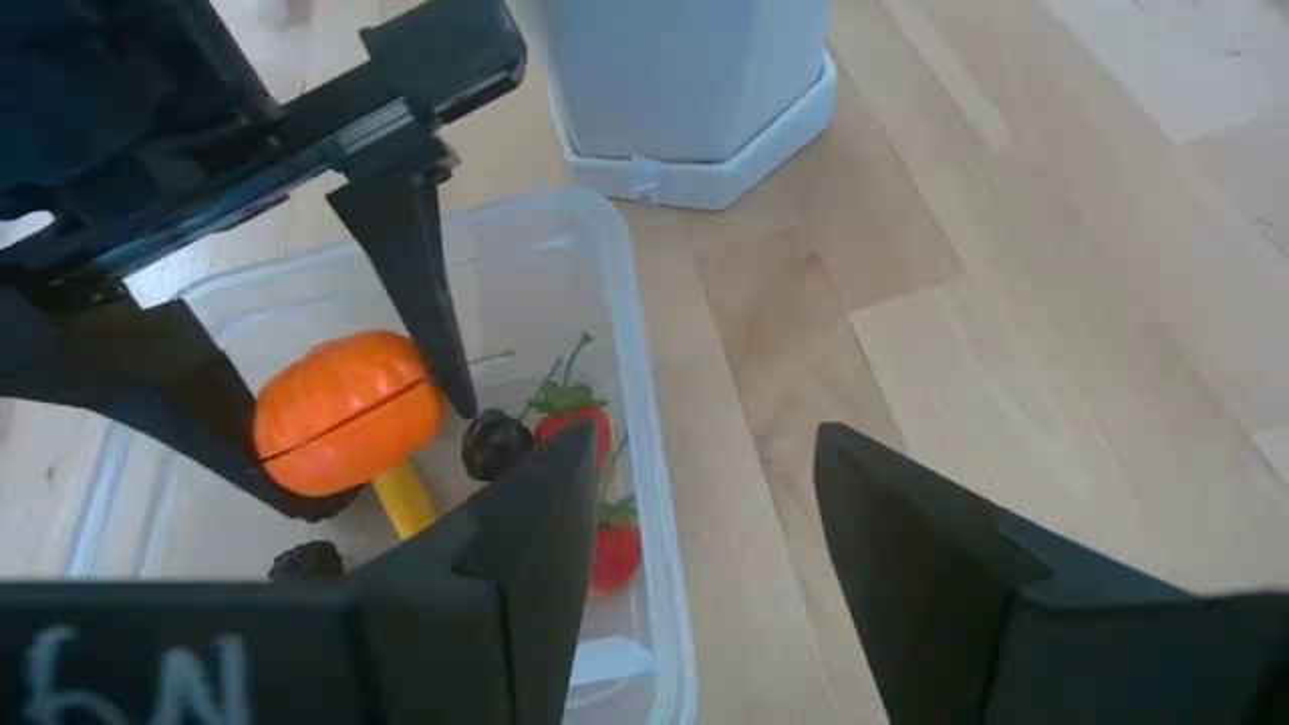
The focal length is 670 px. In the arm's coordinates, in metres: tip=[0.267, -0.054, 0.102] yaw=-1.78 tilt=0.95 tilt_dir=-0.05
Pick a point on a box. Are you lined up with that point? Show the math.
Box: pixel (627, 403)
Going straight down, the gripper lands at: (754, 617)
Offset right in the image ≈ -0.022 m
Offset up in the image ≈ 0.034 m
Image right, in the arm's axes = (cos(yaw), sin(yaw)) = (cos(-1.78), sin(-1.78)) = (-0.208, -0.978)
Image up, in the arm's axes = (-sin(yaw), cos(yaw)) = (0.978, -0.208)
Move = offset right * image right + offset up * image up = -0.022 * (-0.208, -0.978) + 0.034 * (0.978, -0.208) = (0.038, 0.014) m
Target = tip + move = (0.267, -0.054) + (0.038, 0.014) = (0.305, -0.040) m
Length of the move = sqrt(0.038^2 + 0.014^2) = 0.040 m
Lined up (within 0.02 m)? 0.040 >= 0.02, so no
